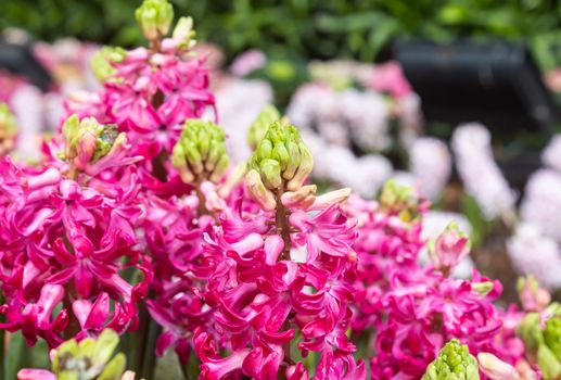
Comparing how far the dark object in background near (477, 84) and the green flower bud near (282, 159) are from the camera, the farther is the dark object in background.
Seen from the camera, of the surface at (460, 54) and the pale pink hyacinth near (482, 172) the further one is the surface at (460, 54).
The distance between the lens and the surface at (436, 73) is 2.60 metres.
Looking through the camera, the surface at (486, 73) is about 2.52 metres away.
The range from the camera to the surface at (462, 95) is 2.64 metres.
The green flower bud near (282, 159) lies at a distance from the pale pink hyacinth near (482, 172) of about 1.17 metres.
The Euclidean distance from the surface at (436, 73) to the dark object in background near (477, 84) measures 0.09 metres.
